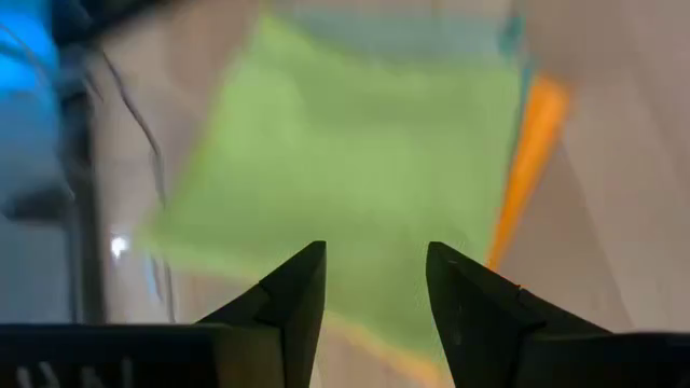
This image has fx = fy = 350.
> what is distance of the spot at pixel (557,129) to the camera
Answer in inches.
Approximately 8.4 in.
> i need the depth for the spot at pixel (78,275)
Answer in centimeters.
I'd say 31.1 cm.
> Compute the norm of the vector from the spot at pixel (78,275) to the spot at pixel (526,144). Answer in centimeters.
My estimate is 37.9 cm.
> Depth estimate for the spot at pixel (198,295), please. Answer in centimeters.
28.1 cm.
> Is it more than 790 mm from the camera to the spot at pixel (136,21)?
nope
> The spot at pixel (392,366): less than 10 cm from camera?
nope
